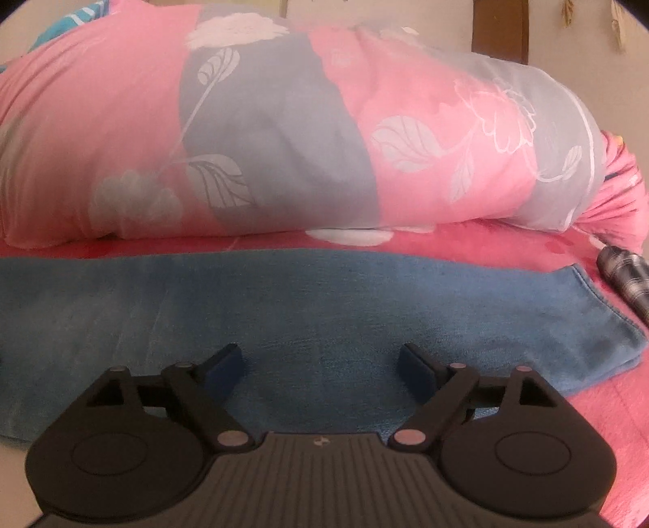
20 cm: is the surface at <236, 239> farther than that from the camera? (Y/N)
Y
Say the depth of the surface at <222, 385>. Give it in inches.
4.3 in or so.
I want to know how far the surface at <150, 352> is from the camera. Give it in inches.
I'd say 5.5 in.
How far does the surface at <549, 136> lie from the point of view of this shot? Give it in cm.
Roughly 25.1 cm from the viewpoint.
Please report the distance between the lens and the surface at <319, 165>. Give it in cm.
Around 23.0 cm.
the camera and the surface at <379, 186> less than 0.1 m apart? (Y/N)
N
